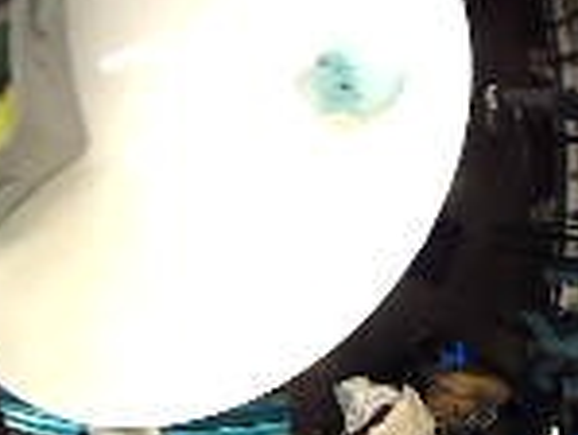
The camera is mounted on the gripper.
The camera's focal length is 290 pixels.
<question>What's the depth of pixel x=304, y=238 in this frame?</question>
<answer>0.396 metres.</answer>
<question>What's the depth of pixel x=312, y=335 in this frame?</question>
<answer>0.408 metres.</answer>
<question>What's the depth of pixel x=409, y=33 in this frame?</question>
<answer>0.389 metres.</answer>
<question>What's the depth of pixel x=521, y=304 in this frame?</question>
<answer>1.428 metres.</answer>
